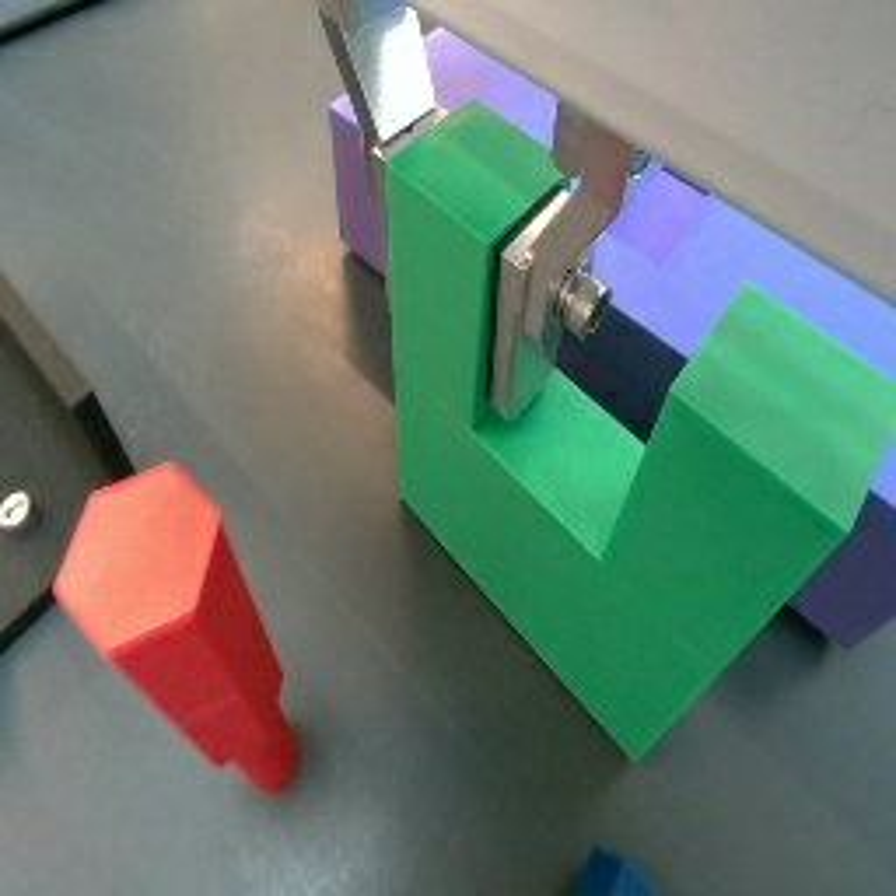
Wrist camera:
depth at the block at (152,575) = 3.0 inches
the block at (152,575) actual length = 2.2 inches
